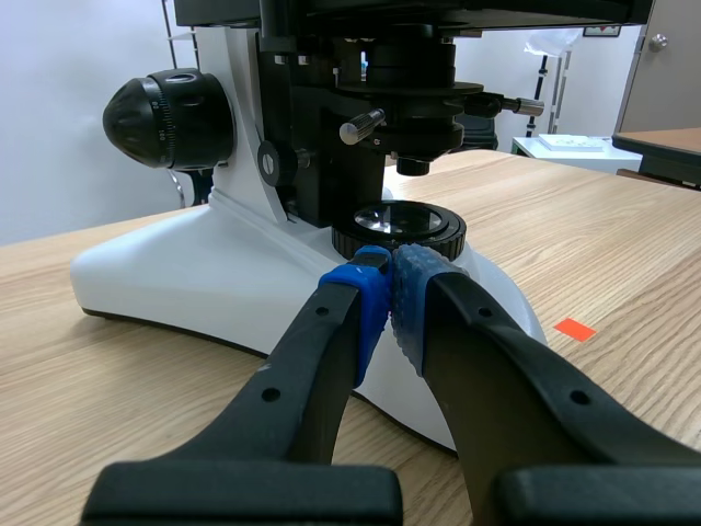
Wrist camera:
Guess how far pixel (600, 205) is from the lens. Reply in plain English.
Estimated at 49.2 centimeters.
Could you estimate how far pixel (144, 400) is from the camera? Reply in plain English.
21.8 centimeters.
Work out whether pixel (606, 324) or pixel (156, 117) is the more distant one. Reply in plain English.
That would be pixel (606, 324).
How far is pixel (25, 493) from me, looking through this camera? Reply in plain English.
The camera is 17.2 centimeters from pixel (25, 493).
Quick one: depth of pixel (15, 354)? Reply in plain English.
Roughly 25.1 centimeters from the viewpoint.
